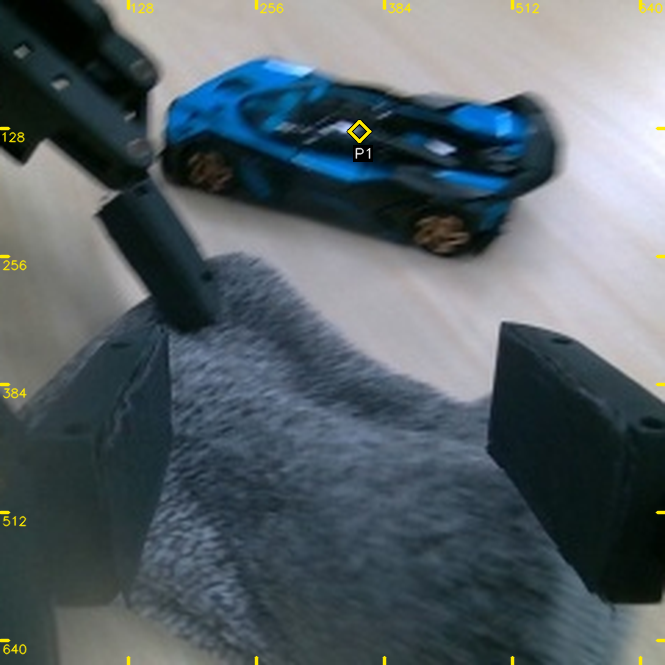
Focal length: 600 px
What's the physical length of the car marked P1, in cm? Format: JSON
{"answer_cm": 13.9}
